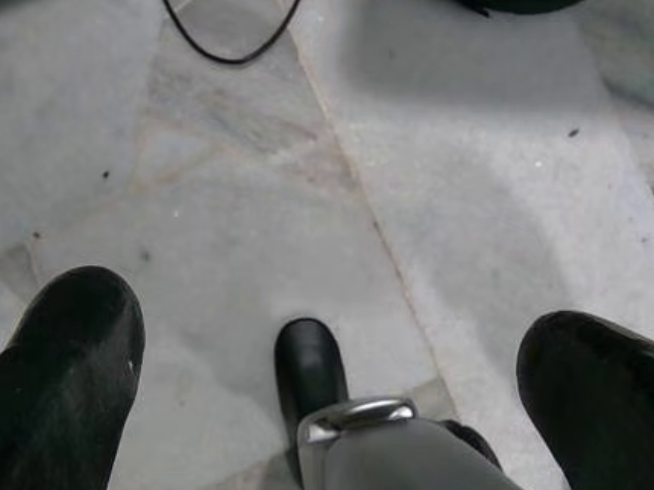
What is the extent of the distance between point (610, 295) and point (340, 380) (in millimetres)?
299

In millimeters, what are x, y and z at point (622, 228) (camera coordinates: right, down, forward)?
(311, -17, 663)

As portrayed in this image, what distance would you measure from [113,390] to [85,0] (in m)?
0.64

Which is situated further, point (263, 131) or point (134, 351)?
point (263, 131)

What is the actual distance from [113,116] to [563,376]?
0.60m

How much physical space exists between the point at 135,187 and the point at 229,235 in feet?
0.35

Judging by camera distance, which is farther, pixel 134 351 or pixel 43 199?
pixel 43 199

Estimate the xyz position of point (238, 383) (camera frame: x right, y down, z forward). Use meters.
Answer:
(-0.088, 0.139, 0.607)

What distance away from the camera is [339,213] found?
0.63 metres

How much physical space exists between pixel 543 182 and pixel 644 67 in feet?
0.55

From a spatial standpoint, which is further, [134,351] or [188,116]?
[188,116]

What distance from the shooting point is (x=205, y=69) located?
0.63 metres

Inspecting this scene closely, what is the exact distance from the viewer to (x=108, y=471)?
0.280 feet

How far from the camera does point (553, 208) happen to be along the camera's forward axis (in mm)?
657

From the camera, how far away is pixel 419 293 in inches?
24.95

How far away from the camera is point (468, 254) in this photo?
2.108 ft

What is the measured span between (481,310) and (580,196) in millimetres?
160

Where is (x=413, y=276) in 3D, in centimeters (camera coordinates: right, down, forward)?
(8.9, 3.3, 63.5)

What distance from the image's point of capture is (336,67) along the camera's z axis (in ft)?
2.12

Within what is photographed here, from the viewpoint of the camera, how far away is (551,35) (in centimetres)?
67.1

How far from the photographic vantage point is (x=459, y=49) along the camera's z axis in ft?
2.16
